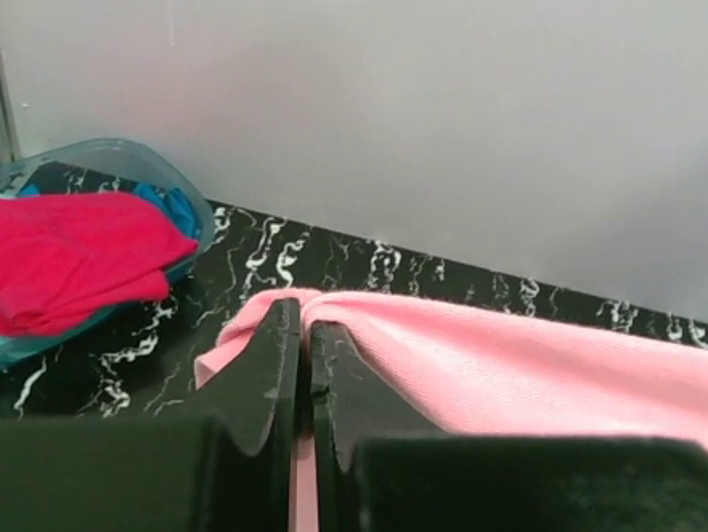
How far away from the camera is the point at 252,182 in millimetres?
850

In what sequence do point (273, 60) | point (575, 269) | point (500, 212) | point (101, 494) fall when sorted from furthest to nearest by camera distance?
point (575, 269), point (500, 212), point (273, 60), point (101, 494)

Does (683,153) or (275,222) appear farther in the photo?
(275,222)

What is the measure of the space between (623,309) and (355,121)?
1.589ft

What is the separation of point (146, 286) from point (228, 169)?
0.802ft

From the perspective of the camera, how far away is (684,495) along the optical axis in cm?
3.3

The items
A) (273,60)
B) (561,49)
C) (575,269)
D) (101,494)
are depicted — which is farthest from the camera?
(575,269)

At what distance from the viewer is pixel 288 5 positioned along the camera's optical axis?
2.167 feet

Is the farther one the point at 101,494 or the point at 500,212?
the point at 500,212

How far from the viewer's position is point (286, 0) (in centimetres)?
65.6

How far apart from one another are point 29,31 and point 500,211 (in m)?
0.63

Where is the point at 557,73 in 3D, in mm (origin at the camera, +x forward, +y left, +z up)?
(687, -223, 211)

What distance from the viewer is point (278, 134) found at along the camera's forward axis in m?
0.79

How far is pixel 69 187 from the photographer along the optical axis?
32.74 inches

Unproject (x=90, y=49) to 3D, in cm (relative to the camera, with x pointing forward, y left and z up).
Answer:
(72.3, 31.7, 26.1)

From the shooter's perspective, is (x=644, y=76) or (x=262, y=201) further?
(x=262, y=201)

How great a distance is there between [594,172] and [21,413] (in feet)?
2.31

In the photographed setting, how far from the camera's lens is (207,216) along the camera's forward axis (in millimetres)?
761

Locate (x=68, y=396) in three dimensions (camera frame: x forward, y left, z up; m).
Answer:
(0.642, 0.299, -0.136)

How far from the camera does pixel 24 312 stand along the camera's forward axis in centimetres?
58.6

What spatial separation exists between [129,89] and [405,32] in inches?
13.78

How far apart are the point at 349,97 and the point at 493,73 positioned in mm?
167

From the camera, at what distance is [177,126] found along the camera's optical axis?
2.604 ft
